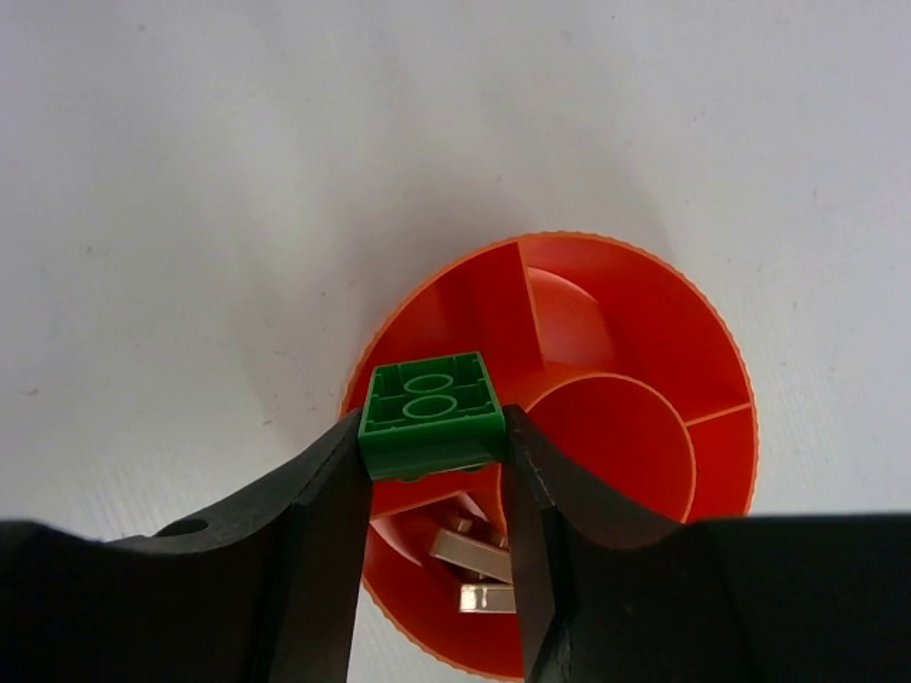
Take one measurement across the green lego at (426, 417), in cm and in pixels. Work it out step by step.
Real size ~ 3.2 cm
Endpoints: (361, 427), (500, 406)
Apparent size = sqrt((500 - 361)**2 + (427 - 406)**2) = 141 px
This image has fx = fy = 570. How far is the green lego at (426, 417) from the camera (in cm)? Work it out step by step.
Depth = focal length * real size / apparent size = 570 * 3.2 / 141 = 12.9 cm
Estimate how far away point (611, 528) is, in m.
0.07
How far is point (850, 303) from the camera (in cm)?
32.3
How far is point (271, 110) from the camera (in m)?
0.25
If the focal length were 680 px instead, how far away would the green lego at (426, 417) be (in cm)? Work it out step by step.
Depth = focal length * real size / apparent size = 680 * 3.2 / 141 = 15.4 cm
